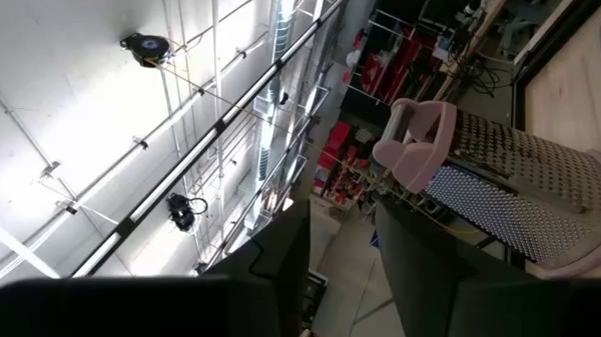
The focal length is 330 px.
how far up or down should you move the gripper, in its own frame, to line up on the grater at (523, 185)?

down by 3.1 inches

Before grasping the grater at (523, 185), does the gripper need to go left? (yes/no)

no

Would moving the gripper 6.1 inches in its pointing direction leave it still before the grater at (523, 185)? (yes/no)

yes

